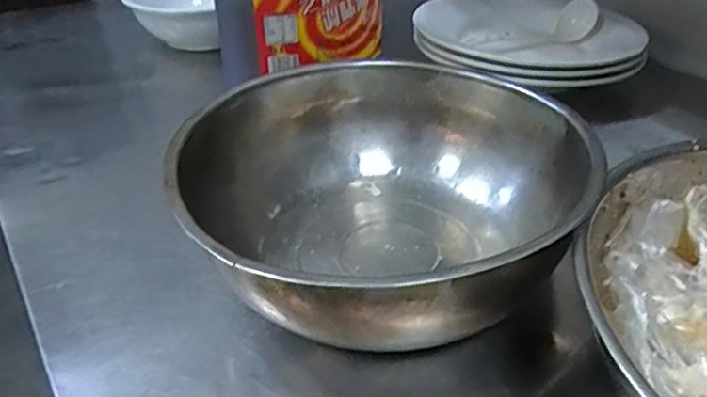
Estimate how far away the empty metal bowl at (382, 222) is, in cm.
42.9
